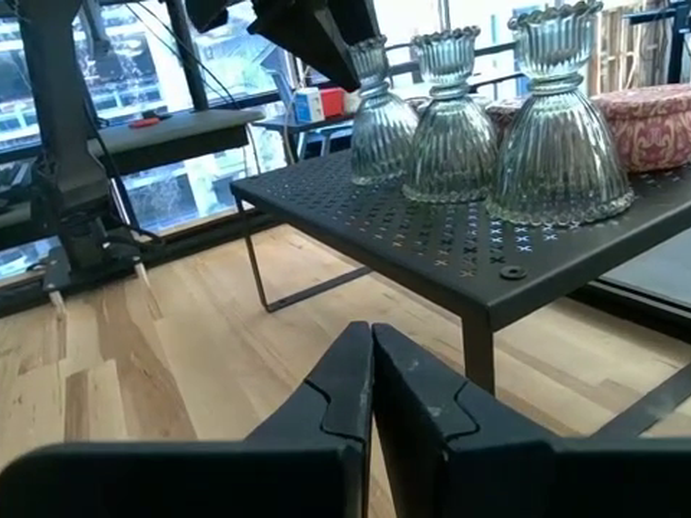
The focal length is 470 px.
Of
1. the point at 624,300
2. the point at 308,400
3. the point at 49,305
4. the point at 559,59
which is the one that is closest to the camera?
the point at 308,400

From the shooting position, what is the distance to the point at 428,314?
42.5 centimetres

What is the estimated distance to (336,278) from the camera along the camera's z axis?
52.0cm

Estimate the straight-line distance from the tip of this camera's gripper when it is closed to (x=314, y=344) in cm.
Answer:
30.8

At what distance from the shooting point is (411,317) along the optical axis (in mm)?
424

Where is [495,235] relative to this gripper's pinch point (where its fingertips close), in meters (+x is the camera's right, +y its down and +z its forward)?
(0.062, -0.030, 0.109)

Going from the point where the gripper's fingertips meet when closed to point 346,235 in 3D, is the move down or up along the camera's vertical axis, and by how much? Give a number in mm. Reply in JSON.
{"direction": "up", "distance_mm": 31}

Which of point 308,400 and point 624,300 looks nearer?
point 308,400

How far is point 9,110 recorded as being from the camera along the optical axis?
3.070 metres

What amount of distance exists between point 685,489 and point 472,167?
0.797ft

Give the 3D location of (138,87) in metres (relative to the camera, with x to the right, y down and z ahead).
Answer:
(-1.383, -1.151, 3.091)

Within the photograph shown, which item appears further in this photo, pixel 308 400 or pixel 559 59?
pixel 559 59

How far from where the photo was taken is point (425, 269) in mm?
198

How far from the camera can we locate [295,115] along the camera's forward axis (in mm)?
2441

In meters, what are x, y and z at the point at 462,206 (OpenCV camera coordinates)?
(0.065, -0.029, 0.264)

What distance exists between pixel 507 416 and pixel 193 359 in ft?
1.298

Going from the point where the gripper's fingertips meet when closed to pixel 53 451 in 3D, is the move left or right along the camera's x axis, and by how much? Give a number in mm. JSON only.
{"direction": "left", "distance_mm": 29}

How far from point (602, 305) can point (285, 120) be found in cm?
231.4

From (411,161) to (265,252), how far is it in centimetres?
37.3

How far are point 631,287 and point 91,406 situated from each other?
1.457ft

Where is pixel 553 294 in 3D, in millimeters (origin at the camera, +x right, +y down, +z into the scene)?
(79, 13, 180)

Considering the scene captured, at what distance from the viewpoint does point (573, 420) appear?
11.26 inches

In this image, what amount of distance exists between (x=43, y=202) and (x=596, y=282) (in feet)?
2.100

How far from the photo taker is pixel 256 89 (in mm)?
3364

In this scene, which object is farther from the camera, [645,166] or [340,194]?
[340,194]

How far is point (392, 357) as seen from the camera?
0.279ft

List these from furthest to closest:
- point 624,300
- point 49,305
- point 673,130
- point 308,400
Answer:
point 49,305 > point 624,300 > point 673,130 > point 308,400
